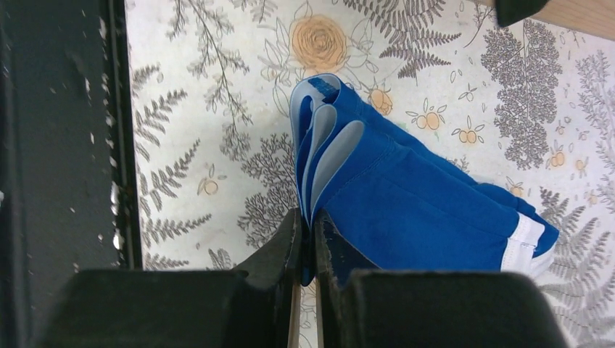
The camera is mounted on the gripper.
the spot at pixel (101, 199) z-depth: 16.1 cm.
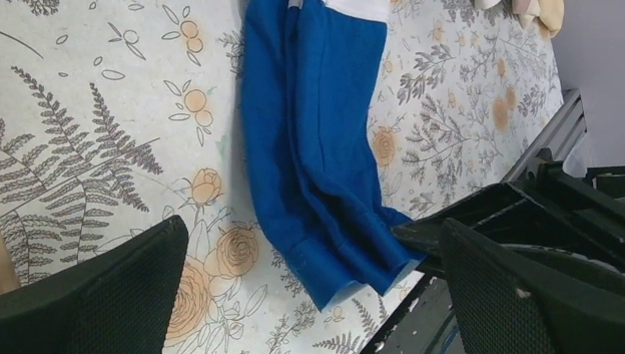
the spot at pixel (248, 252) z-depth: 23.8 cm.
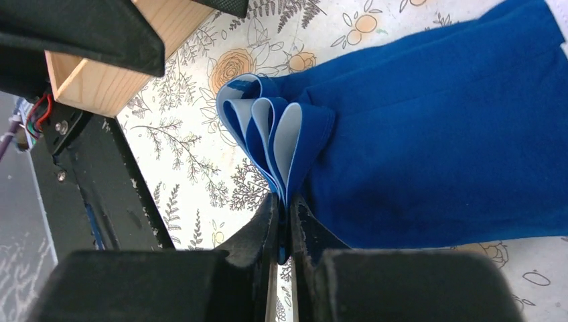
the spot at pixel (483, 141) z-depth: 12.6 cm.
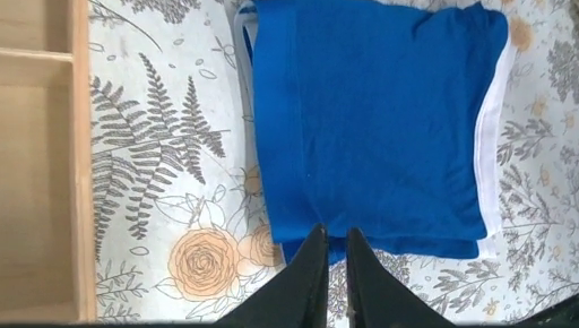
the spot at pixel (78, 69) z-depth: 21.5 cm.
